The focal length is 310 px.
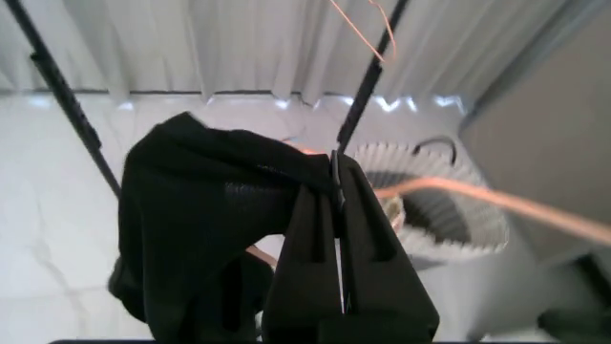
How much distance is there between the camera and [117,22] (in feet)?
4.054

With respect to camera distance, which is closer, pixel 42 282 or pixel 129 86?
pixel 42 282

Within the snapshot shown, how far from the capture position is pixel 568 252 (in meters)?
1.348

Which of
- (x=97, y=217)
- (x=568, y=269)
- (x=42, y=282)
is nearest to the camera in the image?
(x=42, y=282)

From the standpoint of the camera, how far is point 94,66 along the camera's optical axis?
130.5cm

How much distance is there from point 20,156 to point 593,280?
254.1 centimetres

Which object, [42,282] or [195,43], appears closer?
[42,282]

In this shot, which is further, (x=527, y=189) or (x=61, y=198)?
(x=527, y=189)

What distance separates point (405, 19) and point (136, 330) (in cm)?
162.5

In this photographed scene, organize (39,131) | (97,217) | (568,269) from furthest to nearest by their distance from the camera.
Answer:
(568,269) → (39,131) → (97,217)

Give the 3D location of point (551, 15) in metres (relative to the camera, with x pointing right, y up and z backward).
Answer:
(1.192, 0.765, -1.490)

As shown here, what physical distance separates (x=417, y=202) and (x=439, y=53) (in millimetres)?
839

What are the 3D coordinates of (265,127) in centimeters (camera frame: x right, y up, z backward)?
(-19.4, 23.3, -156.6)

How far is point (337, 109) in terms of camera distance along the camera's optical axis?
174.9 cm

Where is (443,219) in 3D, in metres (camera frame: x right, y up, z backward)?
(0.528, -0.173, -1.180)

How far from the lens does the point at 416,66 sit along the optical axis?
163.6 centimetres

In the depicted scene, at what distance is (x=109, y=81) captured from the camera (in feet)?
4.464

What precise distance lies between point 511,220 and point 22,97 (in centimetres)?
237.1

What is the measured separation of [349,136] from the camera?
0.961 m

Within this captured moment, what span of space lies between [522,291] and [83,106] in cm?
212.3

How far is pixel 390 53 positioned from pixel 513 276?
3.908 ft

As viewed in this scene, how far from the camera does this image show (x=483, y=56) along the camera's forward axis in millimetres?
1692

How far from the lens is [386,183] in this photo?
1.204 m
